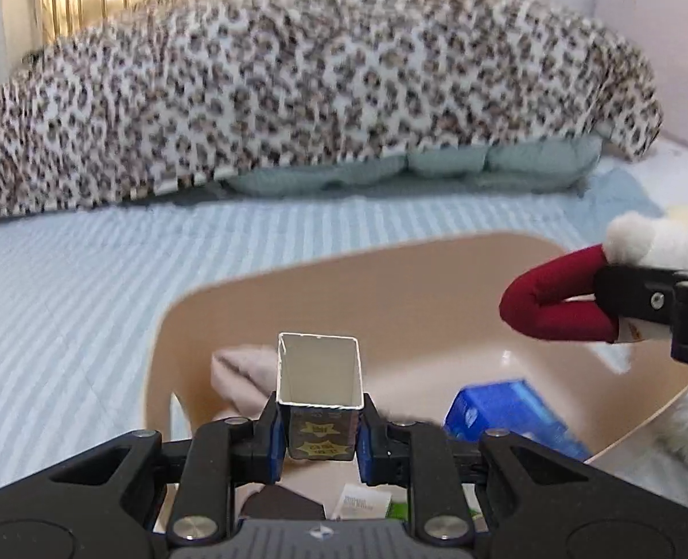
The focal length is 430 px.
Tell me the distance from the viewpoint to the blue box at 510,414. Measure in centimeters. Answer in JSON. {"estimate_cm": 25.4}
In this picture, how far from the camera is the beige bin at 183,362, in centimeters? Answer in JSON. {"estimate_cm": 24.6}
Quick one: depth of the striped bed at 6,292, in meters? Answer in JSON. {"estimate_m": 0.435}
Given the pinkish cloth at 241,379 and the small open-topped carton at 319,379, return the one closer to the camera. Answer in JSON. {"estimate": "small open-topped carton"}
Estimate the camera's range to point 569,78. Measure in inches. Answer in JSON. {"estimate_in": 22.6}
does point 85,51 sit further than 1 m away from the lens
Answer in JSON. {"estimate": false}
